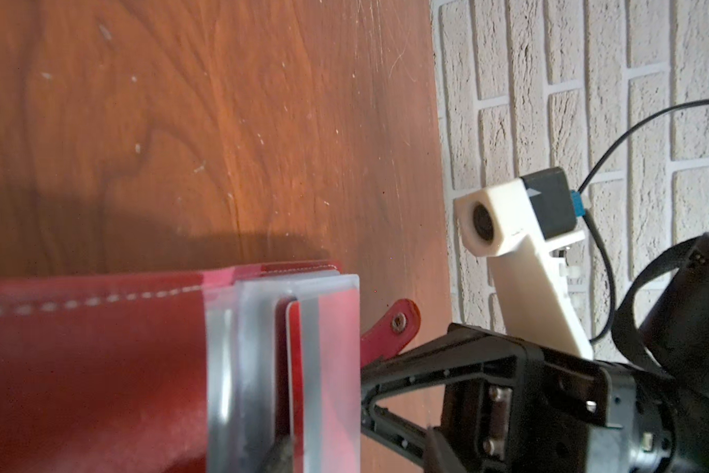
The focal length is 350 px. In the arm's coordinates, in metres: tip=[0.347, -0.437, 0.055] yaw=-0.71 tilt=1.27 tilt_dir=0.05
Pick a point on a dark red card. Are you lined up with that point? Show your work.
Dark red card: pixel (295, 368)
Going straight down, the gripper lands at: (306, 447)
Gap right in the image ~ -0.008 m
Gap up in the image ~ 0.020 m
Image right, in the arm's axes = (cos(yaw), sin(yaw)) = (cos(-0.71), sin(-0.71)) = (0.758, -0.652)
Image up, in the arm's axes = (-sin(yaw), cos(yaw)) = (0.652, 0.758)
Move = gap right * image right + gap up * image up = -0.008 * (0.758, -0.652) + 0.020 * (0.652, 0.758) = (0.007, 0.020) m
Target = tip + move = (0.347, -0.437) + (0.007, 0.020) = (0.354, -0.417) m
Distance to move = sqrt(0.007**2 + 0.020**2) = 0.021 m
Lined up (within 0.02 m)? 0.021 >= 0.02, so no
